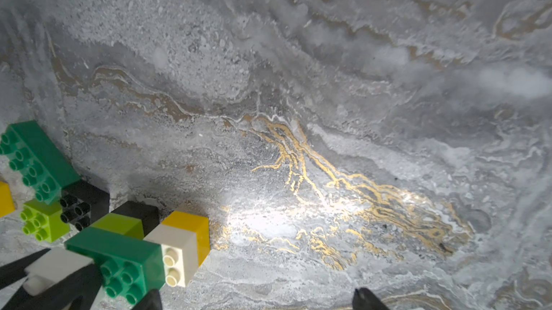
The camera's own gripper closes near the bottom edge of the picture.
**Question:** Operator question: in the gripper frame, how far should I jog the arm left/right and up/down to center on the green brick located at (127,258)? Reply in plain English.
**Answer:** To center the green brick located at (127,258) on the tool axis, the gripper moves 83 mm to the left and 27 mm down.

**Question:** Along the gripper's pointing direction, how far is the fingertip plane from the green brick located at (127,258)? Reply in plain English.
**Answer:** Along where the gripper points, the separation between its tips and the green brick located at (127,258) is 47 mm.

